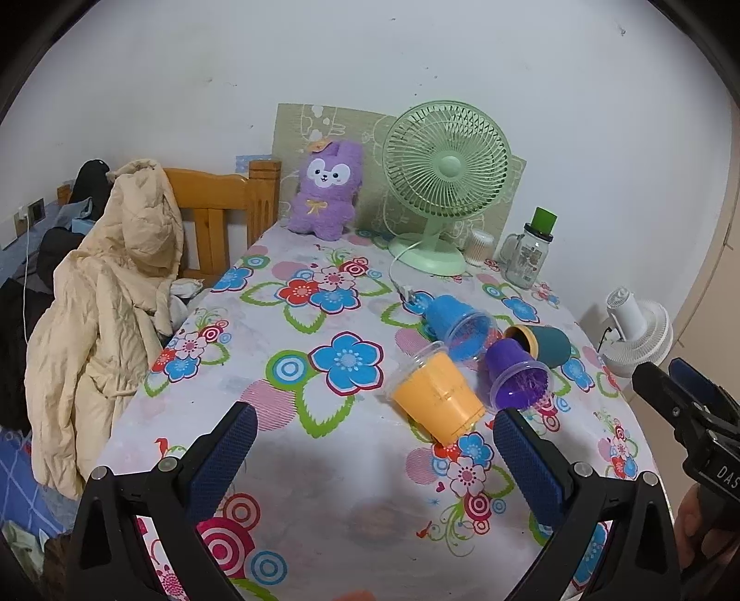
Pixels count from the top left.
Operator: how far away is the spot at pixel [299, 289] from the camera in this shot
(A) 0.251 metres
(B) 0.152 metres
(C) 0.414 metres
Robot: (C) 0.414 metres
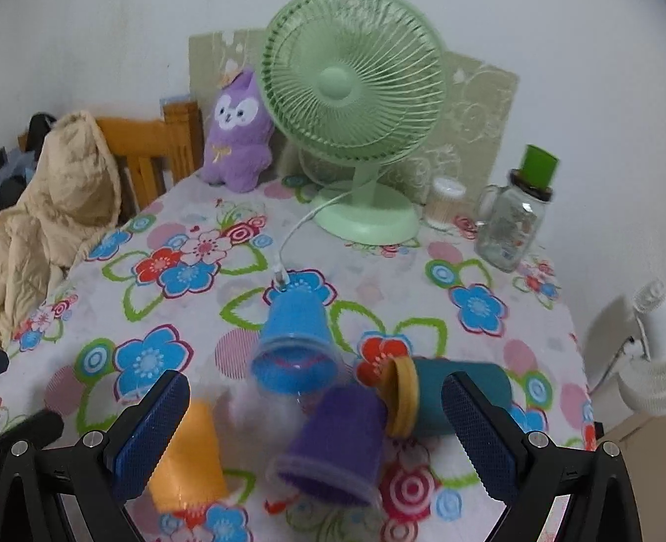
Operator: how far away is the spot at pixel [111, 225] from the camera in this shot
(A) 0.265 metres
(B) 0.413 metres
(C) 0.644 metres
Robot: (C) 0.644 metres
